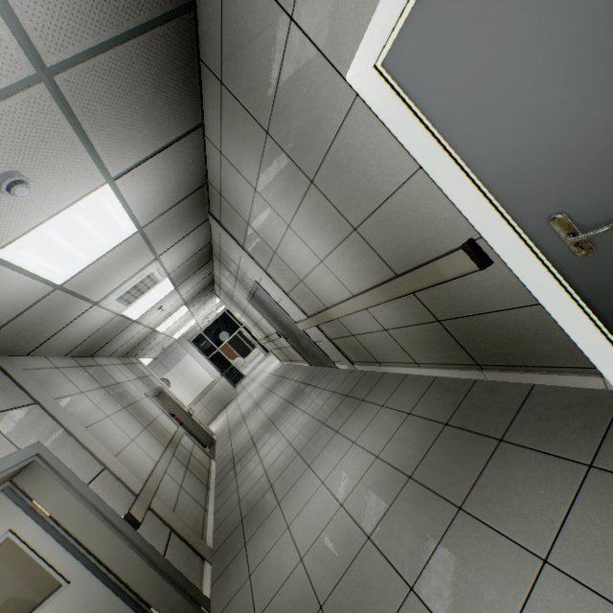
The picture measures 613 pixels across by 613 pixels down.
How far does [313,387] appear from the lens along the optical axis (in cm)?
580

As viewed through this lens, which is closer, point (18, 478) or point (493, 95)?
point (493, 95)

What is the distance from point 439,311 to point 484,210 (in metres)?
1.01

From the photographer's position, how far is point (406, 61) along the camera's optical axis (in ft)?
4.20

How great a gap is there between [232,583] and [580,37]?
421cm

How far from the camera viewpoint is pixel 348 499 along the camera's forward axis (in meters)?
2.60

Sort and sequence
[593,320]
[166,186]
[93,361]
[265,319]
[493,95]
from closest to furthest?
1. [493,95]
2. [593,320]
3. [166,186]
4. [93,361]
5. [265,319]

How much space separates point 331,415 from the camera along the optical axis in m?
4.20

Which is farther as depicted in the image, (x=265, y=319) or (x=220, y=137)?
(x=265, y=319)

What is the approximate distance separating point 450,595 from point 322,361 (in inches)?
184

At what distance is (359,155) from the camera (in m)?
1.83

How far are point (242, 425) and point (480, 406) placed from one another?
255 inches

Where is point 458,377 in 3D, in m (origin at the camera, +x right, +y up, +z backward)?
(1.38, -0.65, -2.79)

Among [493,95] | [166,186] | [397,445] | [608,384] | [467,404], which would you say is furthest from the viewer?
[166,186]

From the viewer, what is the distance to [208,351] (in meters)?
15.6

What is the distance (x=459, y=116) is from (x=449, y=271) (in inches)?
34.5

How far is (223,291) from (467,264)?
7819 mm

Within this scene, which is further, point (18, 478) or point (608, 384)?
point (18, 478)

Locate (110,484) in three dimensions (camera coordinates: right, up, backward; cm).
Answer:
(-203, -184, -317)

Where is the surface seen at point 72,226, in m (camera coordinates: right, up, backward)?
(-2.00, 0.68, -2.61)

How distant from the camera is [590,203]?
1.17 meters

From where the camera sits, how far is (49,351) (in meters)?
4.23

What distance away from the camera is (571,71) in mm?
968
